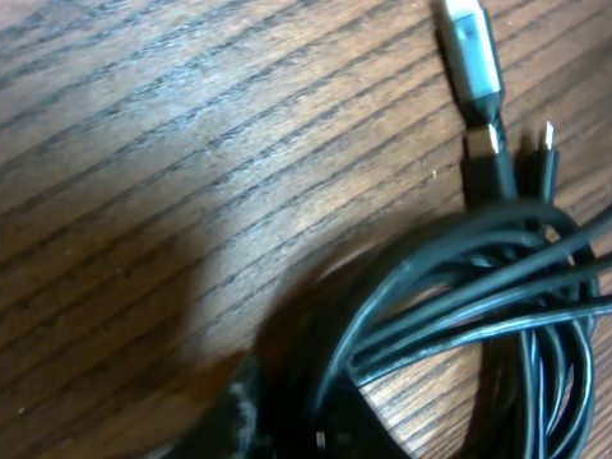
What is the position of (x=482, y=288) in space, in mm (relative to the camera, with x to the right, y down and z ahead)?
(44, 15, 103)

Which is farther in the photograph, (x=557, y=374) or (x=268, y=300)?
(x=557, y=374)

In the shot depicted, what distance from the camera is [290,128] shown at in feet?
0.318

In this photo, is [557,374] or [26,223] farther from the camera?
[557,374]

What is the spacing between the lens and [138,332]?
8.7 centimetres

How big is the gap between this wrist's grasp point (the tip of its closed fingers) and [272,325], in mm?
13

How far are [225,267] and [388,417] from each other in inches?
2.48

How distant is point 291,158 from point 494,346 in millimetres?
85

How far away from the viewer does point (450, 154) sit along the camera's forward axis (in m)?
0.115

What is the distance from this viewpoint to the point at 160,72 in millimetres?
85

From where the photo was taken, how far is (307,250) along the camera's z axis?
0.101 m

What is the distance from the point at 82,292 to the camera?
83mm

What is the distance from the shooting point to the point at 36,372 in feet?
0.266

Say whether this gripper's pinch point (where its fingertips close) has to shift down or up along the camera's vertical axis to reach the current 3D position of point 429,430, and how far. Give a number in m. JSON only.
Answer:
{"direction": "down", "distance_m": 0.024}

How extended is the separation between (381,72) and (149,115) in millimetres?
58

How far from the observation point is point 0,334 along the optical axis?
78mm

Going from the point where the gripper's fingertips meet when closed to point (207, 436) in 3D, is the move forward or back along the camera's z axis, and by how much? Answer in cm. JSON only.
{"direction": "back", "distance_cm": 3.6}

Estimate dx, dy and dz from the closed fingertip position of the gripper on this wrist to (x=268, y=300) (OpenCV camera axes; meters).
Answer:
(-0.006, -0.017, 0.003)

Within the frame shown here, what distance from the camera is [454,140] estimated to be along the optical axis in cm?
11.5

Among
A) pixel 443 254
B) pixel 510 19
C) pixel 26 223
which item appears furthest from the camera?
pixel 510 19

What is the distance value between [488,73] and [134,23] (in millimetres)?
86

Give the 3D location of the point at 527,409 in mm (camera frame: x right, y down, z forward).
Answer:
(62, 50, 116)

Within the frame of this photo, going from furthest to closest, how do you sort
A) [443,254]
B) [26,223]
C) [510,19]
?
[510,19], [443,254], [26,223]

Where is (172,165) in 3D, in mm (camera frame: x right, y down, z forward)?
(-28, -14, 88)

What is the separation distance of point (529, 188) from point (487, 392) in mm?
63
